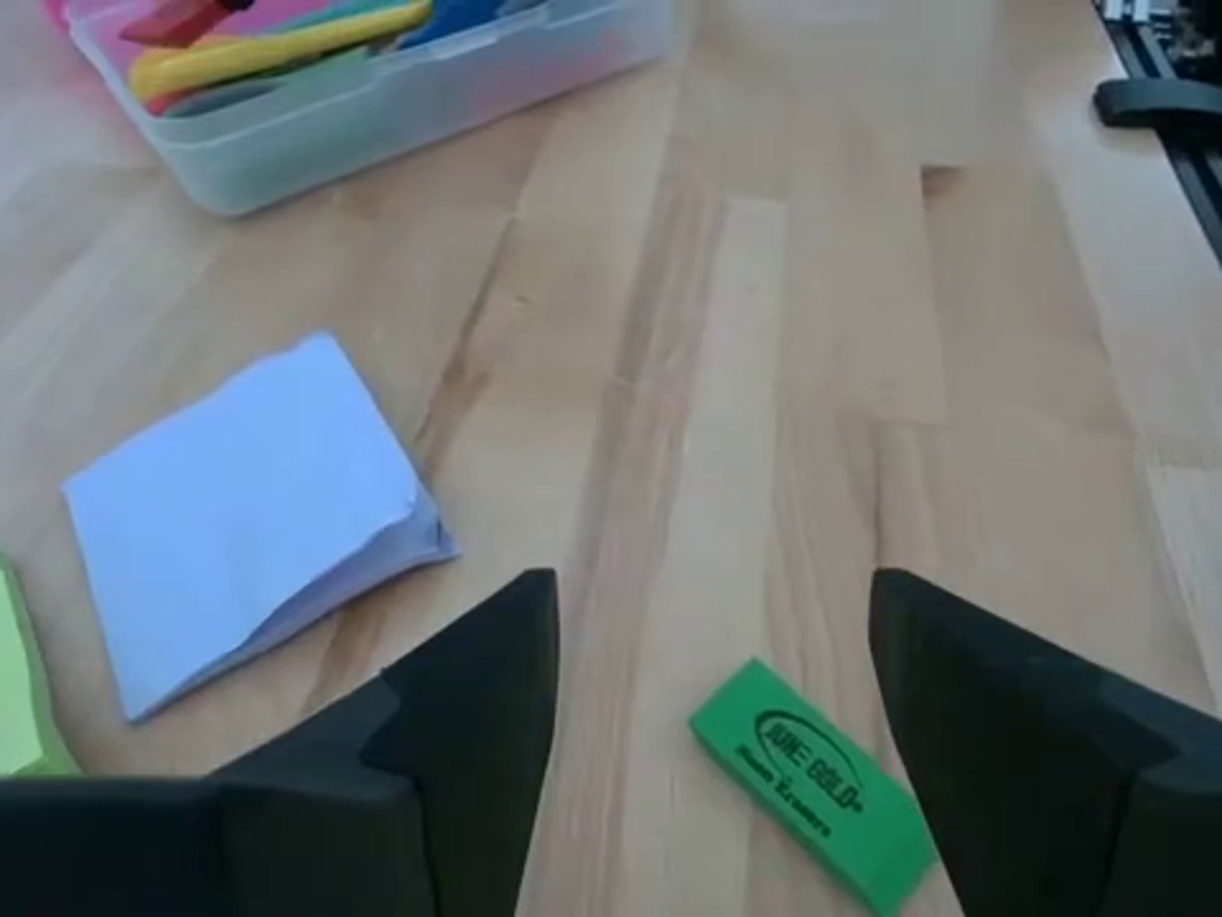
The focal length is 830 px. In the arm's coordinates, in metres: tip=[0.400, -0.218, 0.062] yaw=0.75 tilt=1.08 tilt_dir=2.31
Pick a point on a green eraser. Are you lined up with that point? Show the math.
Green eraser: at (813, 780)
Going straight down, the gripper lands at: (687, 789)
Error right in the image: about 0.023 m
Error up in the image: about -0.001 m
Image right, in the arm's axes = (cos(yaw), sin(yaw)) = (cos(0.75), sin(0.75)) = (0.732, 0.682)
Image up, in the arm's axes = (-sin(yaw), cos(yaw)) = (-0.682, 0.732)
Move = error right * image right + error up * image up = 0.023 * (0.732, 0.682) + (-0.001) * (-0.682, 0.732) = (0.018, 0.015) m
Goal = tip + move = (0.400, -0.218) + (0.018, 0.015) = (0.418, -0.203) m
Length of the move = sqrt(0.018^2 + 0.015^2) = 0.023 m
Lined up (within 0.02 m)? 0.023 >= 0.02, so no
